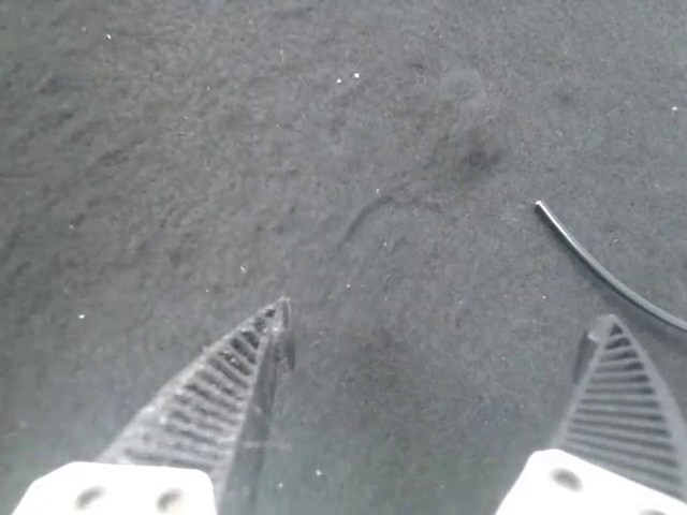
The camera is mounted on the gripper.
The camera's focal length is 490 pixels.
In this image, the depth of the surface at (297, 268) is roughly 16.3 cm.
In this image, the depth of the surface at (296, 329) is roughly 15.8 cm.
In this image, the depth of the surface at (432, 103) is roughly 18.0 cm.
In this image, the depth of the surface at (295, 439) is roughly 15.0 cm.
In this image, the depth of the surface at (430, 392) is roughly 15.5 cm.
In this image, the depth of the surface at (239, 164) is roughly 17.1 cm.
